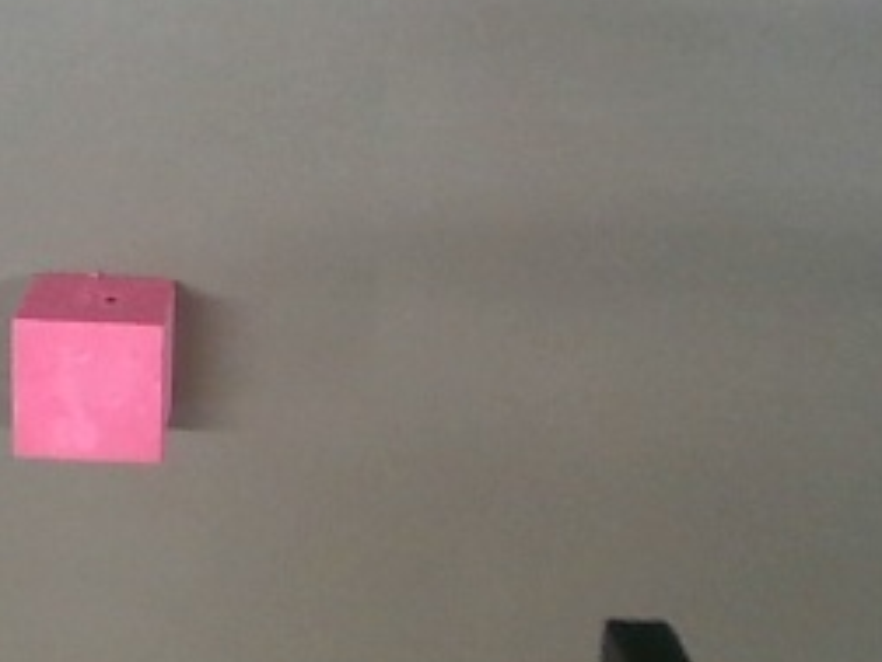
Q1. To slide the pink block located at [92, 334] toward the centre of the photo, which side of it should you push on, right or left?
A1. left

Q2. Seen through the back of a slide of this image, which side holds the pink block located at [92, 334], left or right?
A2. right

